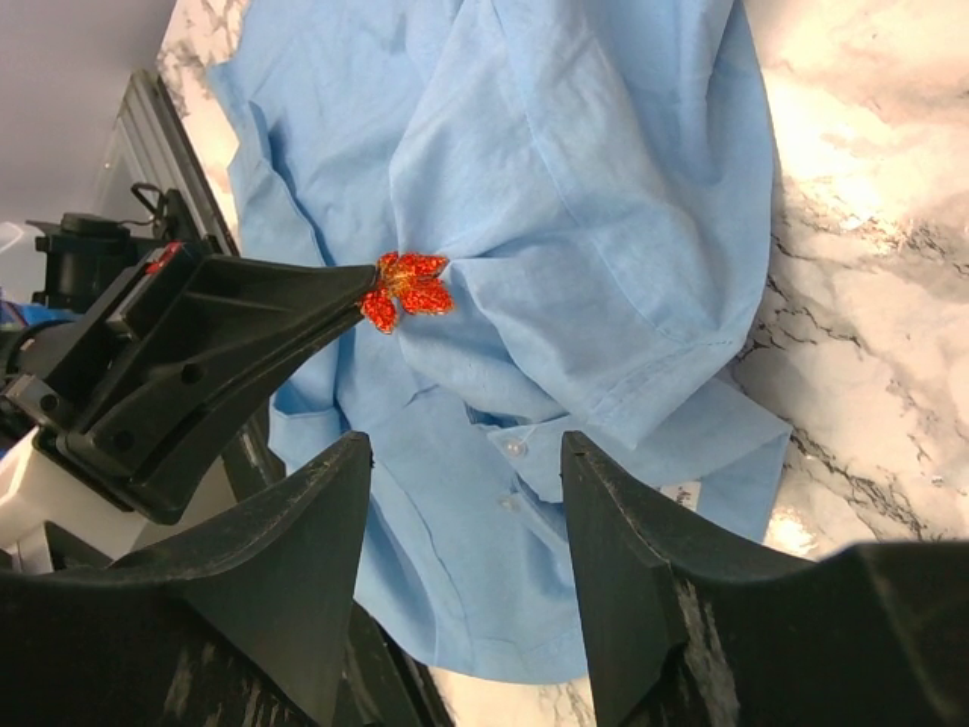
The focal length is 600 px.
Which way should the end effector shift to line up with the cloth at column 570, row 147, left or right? right
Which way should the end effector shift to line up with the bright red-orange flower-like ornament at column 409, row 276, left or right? left
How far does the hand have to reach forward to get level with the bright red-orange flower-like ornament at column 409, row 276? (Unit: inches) 4.2
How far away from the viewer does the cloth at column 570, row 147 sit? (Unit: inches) 9.7
